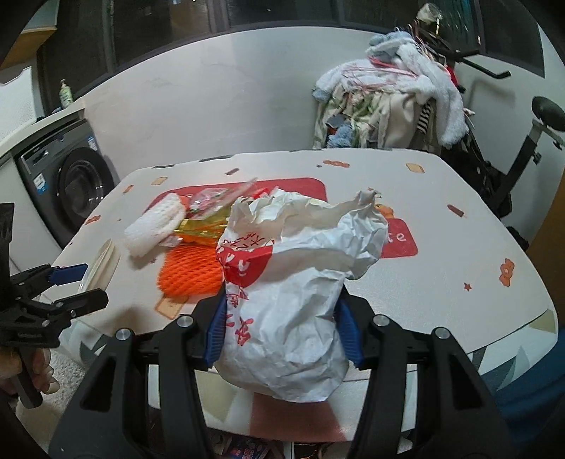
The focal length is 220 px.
1. Does the camera see the red mat at (304,185) from a shorter distance than the white table at (441,282)?
Nope.
2. Hey, which is nearer the camera, pixel (173,103) or pixel (301,381)?
pixel (301,381)
3. Quick one: pixel (329,296) or pixel (415,159), which is farther out from the camera?
pixel (415,159)
4. Distance, the white table at (441,282) to pixel (301,381) (inches)?
8.9
5. Which one is less deep in the scene, pixel (381,63) or pixel (250,343)?
pixel (250,343)
6. Estimate how far from the lens pixel (323,93) is. In inches, please.
37.3
7. Between the red mat at (304,185) and pixel (329,296), what's the distance (inches)?
13.1
